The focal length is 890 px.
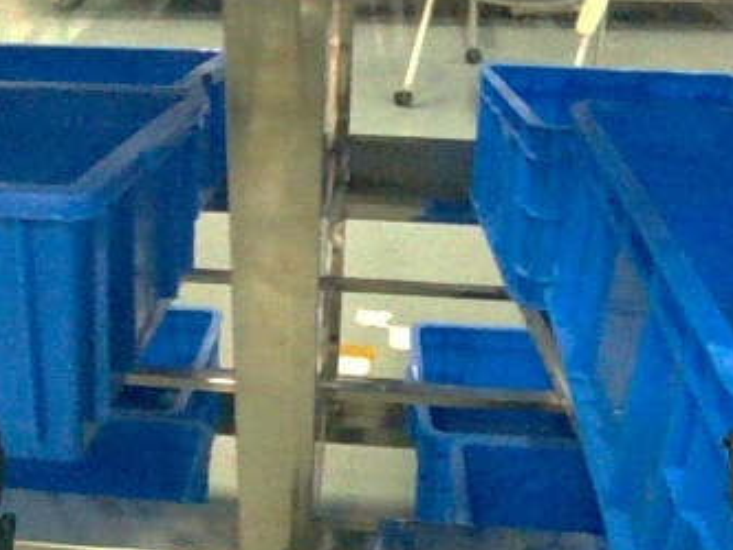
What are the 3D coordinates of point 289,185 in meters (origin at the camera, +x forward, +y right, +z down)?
(0.355, -0.031, -0.036)

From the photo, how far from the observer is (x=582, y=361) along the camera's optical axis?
61.7 centimetres

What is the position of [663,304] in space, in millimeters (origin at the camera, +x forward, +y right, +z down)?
(427, 137, 14)

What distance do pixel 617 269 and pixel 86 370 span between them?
316 millimetres

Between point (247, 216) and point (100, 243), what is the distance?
16.4 cm

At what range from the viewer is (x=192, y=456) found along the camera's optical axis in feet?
3.274

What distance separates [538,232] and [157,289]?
321mm

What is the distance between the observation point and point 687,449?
0.388 m

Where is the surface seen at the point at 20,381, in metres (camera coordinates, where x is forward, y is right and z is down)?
(0.493, -0.196, 0.061)

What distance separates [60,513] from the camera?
0.488m

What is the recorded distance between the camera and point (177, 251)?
2.384 feet

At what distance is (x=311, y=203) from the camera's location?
35.8 centimetres

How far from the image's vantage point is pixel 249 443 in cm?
42.6

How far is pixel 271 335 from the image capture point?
392 millimetres

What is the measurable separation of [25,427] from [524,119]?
477mm

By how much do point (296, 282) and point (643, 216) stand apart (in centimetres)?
20.4

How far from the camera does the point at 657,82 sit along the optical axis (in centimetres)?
111.7

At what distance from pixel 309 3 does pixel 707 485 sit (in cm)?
24.4
